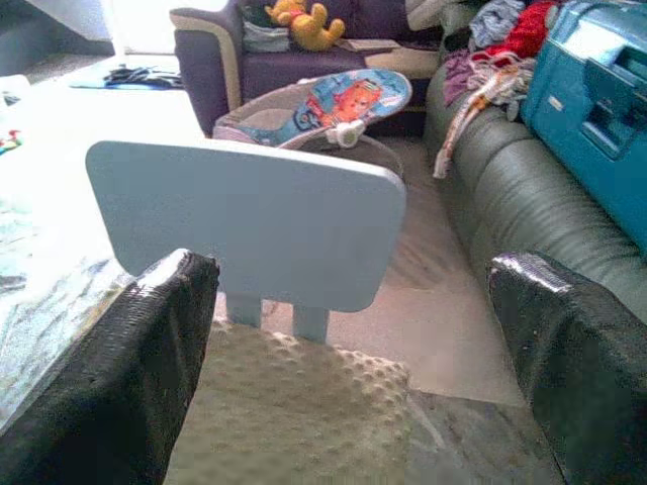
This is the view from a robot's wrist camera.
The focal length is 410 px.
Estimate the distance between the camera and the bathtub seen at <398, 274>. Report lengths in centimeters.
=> I can't find the bathtub in this picture.
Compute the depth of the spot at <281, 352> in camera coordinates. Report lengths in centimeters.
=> Looks like 52.4 cm.
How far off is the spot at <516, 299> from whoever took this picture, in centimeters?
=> About 9.1 cm from the camera.
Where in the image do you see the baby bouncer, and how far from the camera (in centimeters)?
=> <324, 106>, 152.8 cm
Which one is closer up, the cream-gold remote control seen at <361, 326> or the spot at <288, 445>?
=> I can't find the cream-gold remote control in this picture.
